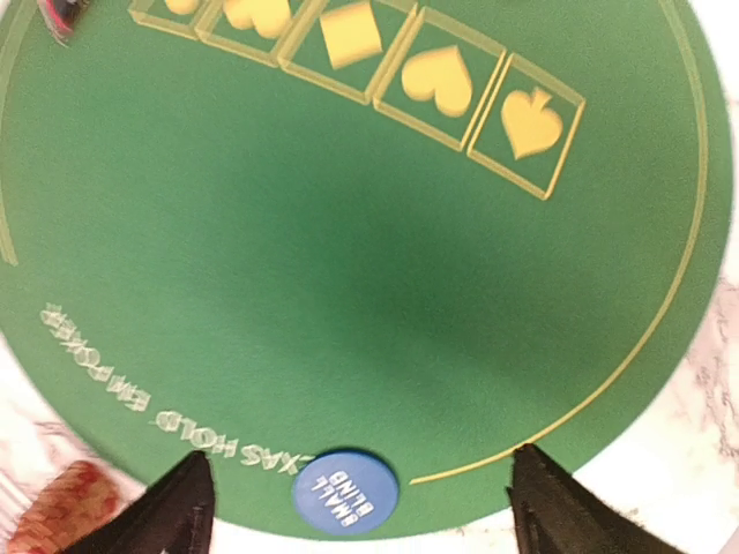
(1) Depth reading at the blue disc at column 344, row 499 (centimetres)?
Solution: 17
(2) Camera distance of point column 165, row 134 (centimetres)?
Solution: 16
(3) is point column 215, row 366 further away than 40 centimeters from cam
(Y/N)
Solution: N
